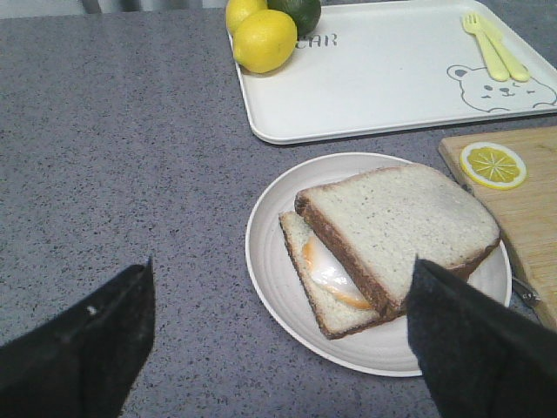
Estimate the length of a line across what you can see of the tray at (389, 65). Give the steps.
Actual span ≈ 37.4 cm
Edges: (241, 83), (531, 48)
Apparent span = √((531 - 241)² + (83 - 48)²) = 292 px
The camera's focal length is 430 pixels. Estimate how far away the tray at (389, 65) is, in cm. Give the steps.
Distance = focal length · actual span / apparent span = 430 · 37.4 / 292 = 55.1 cm
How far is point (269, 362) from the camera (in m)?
0.294
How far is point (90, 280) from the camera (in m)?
0.331
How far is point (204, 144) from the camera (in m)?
0.435
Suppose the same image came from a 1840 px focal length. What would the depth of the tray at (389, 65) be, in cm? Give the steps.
Distance = focal length · actual span / apparent span = 1840 · 37.4 / 292 = 235.7 cm
